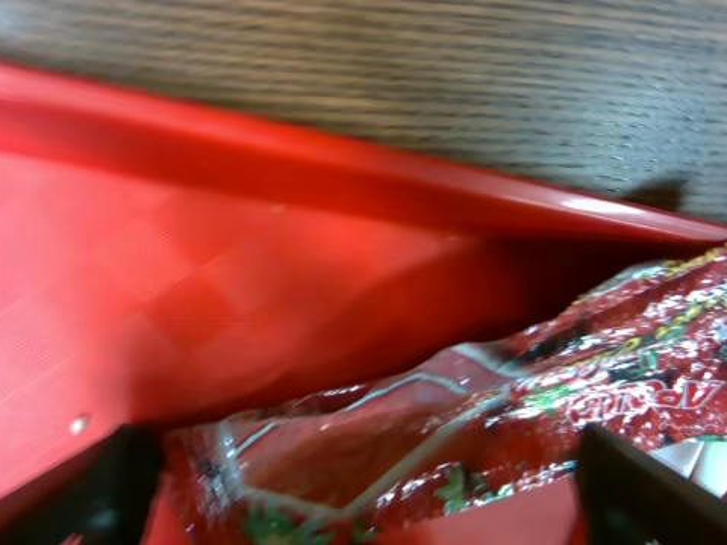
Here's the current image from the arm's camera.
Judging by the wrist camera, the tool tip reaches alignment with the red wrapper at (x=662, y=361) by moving up.
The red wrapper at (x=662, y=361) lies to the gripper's right.
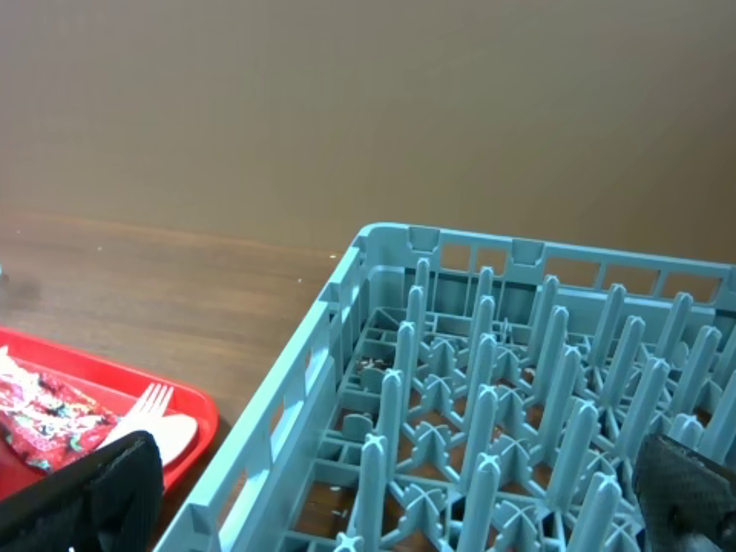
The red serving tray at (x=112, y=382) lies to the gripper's left.
